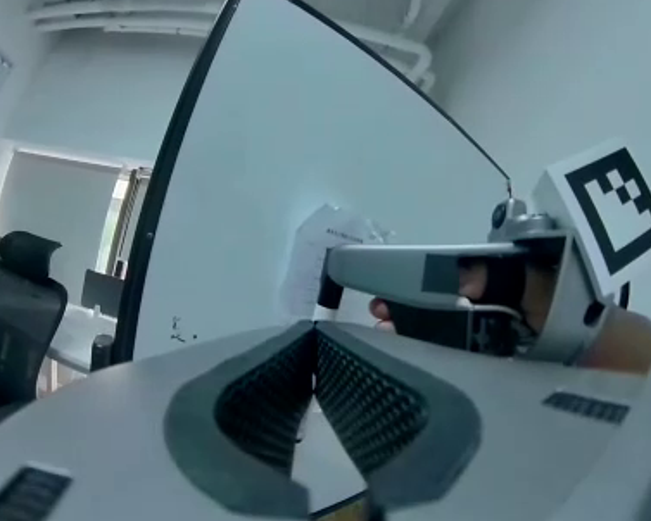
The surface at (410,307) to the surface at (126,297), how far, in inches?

~9.9 in

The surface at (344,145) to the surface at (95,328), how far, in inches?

~60.4 in

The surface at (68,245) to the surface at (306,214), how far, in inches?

~84.8 in

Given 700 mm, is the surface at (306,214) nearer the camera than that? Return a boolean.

true

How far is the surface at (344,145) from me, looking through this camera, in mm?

Roughly 379 mm from the viewpoint.

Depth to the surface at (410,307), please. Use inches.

5.8 in, roughly.

